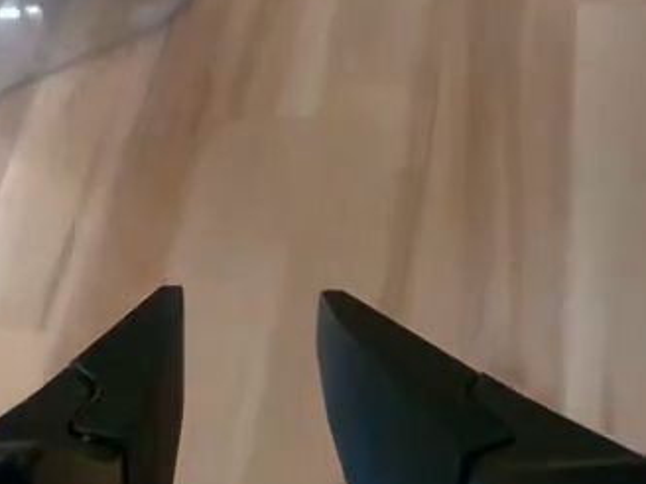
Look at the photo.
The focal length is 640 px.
Q: How far from the camera would you say the surface at (288, 286) is? In cm, please. Leave out the unit.
A: 22.7
Q: How far from the camera would you say the surface at (511, 303) is? In cm, please. Leave out the unit.
A: 21.3
Q: How far from the camera would you say the surface at (253, 75) is? In cm, please. Leave out the unit.
A: 26.3
Q: How far from the camera would you say the surface at (572, 303) is? In cm, please. Leave out the unit.
A: 21.0
Q: How far from the camera would you say the surface at (245, 309) is? In cm, please. Leave out the unit.
A: 22.6
